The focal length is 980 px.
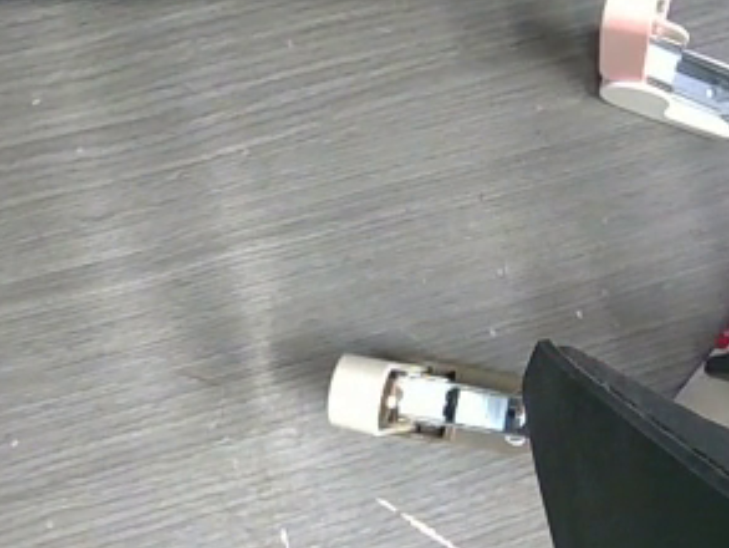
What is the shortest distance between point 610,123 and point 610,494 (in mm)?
281

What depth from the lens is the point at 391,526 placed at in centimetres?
35.6

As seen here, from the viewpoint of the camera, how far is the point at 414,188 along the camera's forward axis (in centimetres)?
36.1

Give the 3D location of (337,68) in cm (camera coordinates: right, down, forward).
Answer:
(-1.0, -7.5, 35.4)

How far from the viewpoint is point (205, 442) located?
1.114ft

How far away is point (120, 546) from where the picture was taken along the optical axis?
332mm

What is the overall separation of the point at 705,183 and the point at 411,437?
152 mm

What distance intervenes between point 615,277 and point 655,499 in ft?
0.92

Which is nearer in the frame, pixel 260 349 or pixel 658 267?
pixel 260 349

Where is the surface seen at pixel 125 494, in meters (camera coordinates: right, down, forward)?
(-0.082, 0.076, 0.332)

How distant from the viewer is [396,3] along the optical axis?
36.0cm

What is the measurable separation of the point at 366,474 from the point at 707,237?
16.0cm

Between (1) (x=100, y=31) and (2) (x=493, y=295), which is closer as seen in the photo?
(1) (x=100, y=31)

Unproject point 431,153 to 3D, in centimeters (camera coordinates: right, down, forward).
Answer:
(2.4, -4.4, 36.3)

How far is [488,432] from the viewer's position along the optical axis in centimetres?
35.2

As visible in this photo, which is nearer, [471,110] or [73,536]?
[73,536]

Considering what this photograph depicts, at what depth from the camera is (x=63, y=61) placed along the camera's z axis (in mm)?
329

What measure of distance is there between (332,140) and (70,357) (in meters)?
0.12

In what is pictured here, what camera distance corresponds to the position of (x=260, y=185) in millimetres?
346

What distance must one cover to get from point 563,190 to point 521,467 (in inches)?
4.08

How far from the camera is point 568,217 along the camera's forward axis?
1.232 ft
